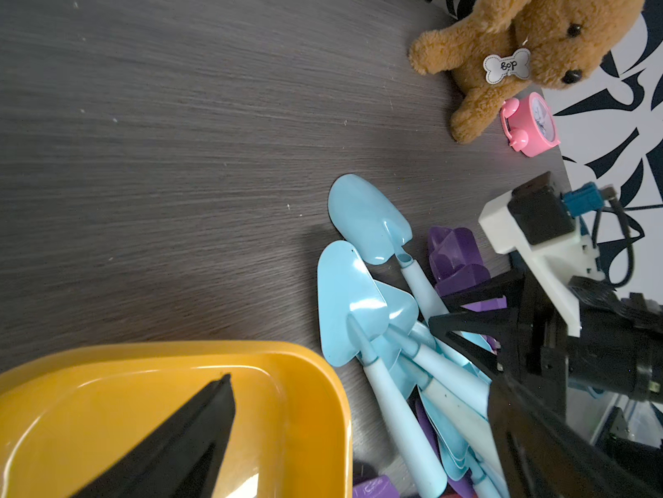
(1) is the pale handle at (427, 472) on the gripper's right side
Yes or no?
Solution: yes
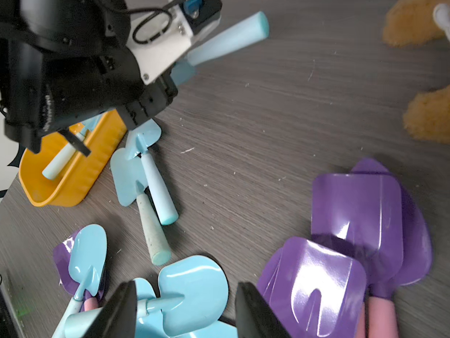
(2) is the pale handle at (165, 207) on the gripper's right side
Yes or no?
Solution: no
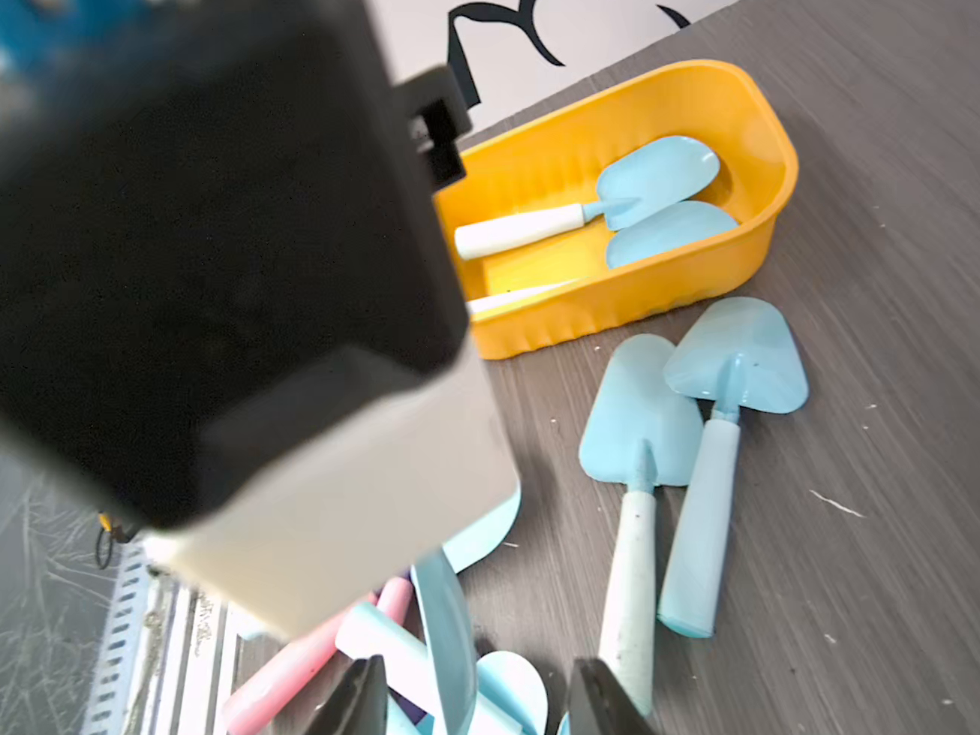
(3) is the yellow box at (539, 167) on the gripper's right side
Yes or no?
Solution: yes
